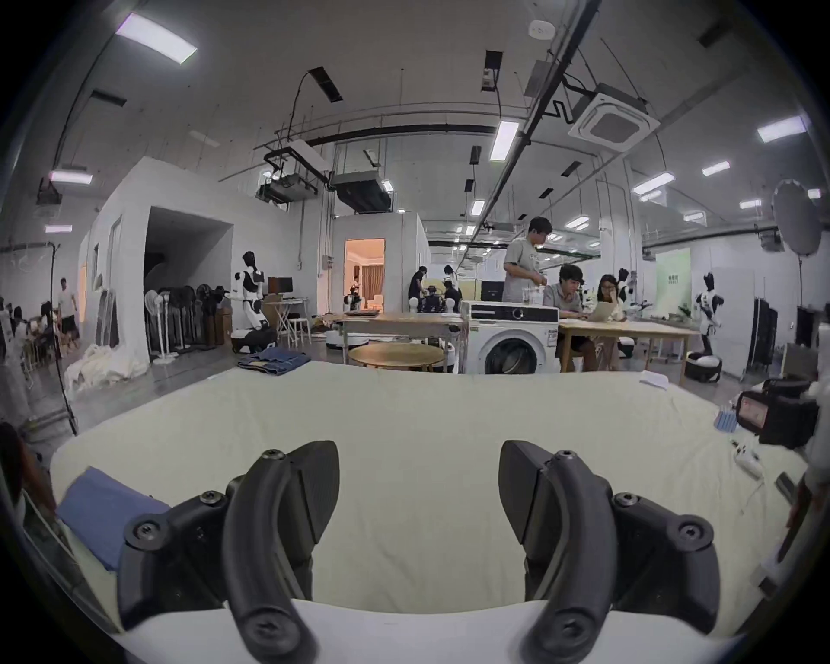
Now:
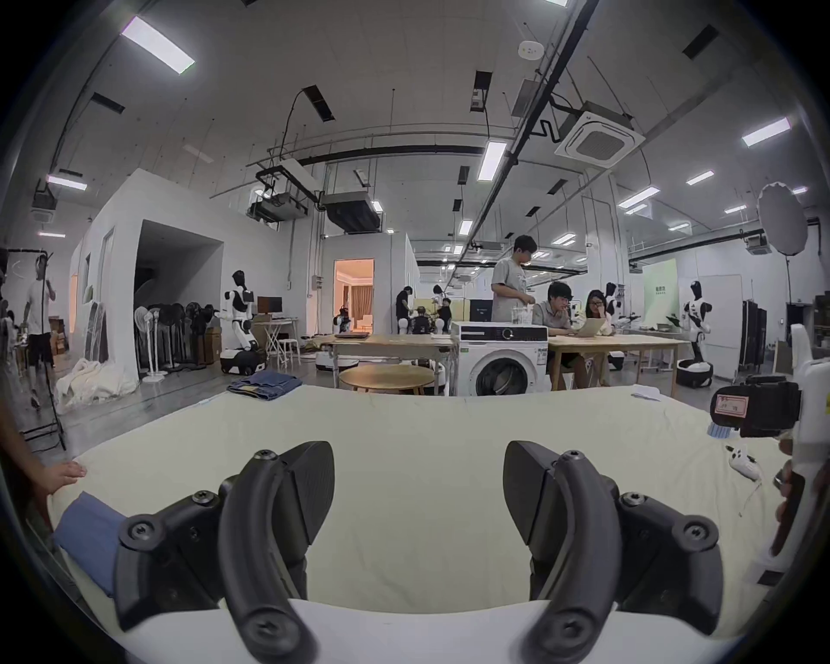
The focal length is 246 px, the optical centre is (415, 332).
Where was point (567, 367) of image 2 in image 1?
[577, 351]
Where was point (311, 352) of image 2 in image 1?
[322, 332]
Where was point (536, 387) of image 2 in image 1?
[545, 368]
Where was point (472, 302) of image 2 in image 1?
[484, 283]
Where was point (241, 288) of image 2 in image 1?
[252, 269]
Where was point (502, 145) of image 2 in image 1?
[514, 125]
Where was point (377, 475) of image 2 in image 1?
[382, 448]
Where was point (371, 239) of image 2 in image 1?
[382, 219]
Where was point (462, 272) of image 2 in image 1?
[474, 253]
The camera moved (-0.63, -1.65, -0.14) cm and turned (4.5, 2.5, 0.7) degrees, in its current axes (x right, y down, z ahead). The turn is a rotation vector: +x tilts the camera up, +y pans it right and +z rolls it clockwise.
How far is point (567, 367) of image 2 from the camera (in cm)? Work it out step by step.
Same point in image 1: (577, 351)
Lens distortion: too large to triangulate
Estimated depth: about 206.2 cm
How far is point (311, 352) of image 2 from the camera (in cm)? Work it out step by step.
Same point in image 1: (322, 332)
Lens distortion: small
With the camera's turn undone = (322, 332) rotated by (-4.5, -2.5, -0.7) degrees = (309, 353)
Parallax in x = 309 - 311 = -2 px, too small to triangulate
Estimated depth: about 487.2 cm
